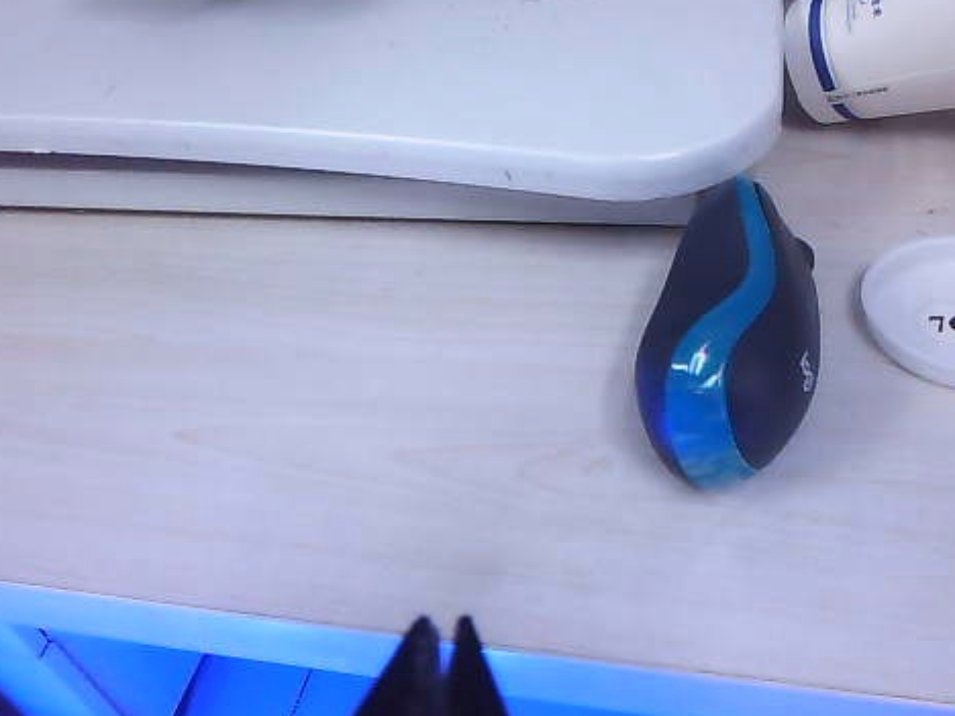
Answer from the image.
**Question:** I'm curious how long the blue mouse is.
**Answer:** 0.078 meters

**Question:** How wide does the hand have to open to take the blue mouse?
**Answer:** 0.046 meters

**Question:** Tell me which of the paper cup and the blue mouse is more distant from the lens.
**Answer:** The paper cup

